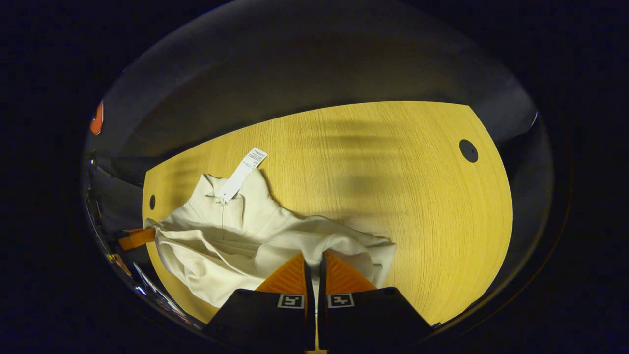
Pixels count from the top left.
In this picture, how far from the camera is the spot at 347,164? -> Approx. 23.9 cm.
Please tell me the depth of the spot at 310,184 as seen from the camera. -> Approx. 23.9 cm.
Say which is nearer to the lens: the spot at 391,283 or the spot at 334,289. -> The spot at 334,289.
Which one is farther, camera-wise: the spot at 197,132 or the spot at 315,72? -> The spot at 197,132.
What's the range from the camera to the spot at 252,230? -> Approx. 22.1 cm.
